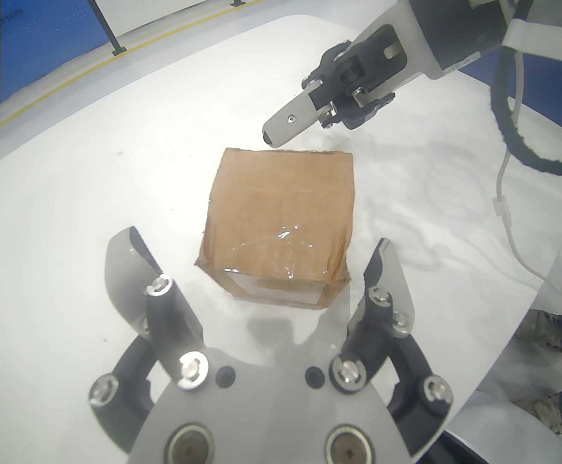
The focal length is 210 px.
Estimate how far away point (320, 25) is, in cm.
40.1
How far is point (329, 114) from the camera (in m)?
0.145
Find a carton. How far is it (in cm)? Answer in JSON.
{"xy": [281, 219], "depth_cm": 10.7}
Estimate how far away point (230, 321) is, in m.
0.166
